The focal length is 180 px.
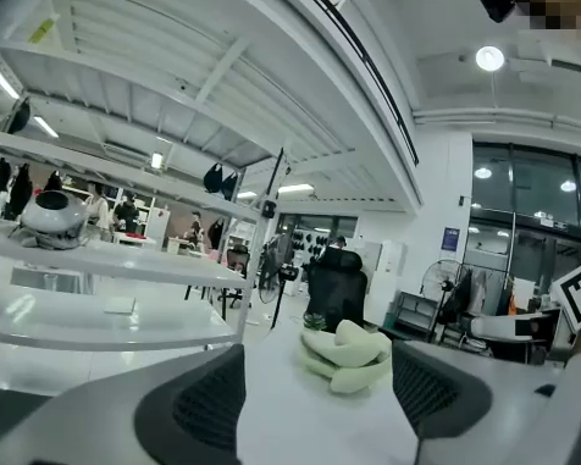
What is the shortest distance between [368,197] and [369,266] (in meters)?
1.568

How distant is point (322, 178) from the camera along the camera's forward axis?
3571mm

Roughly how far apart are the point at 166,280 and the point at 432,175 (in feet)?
14.310

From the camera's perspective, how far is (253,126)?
2.420 metres

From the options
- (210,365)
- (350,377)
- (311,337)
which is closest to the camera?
(210,365)

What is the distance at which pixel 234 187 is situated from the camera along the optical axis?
5.077ft

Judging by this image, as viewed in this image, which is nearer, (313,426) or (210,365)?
(210,365)

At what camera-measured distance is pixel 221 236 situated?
59.35 inches

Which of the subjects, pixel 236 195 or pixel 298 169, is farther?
pixel 298 169

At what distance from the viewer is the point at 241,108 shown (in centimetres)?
207.7

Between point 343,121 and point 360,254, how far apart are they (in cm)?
257.8

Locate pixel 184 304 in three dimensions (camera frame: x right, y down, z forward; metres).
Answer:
(-0.828, 0.527, 1.273)

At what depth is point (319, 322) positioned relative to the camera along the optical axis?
0.505 metres

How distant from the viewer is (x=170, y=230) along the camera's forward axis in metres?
4.467

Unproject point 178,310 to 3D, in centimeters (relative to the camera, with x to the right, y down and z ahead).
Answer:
(-80.3, 52.2, 114.4)

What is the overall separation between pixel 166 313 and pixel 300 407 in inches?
47.42

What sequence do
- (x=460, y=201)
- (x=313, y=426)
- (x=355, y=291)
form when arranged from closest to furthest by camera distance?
1. (x=313, y=426)
2. (x=355, y=291)
3. (x=460, y=201)

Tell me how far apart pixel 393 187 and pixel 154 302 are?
3096 mm

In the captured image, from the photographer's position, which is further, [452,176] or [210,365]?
[452,176]

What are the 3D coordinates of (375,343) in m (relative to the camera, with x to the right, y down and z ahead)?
(0.168, 0.224, 0.303)

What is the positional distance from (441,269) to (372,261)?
4.182ft

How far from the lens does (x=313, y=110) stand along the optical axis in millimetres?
1893

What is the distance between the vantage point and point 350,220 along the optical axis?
443.4cm
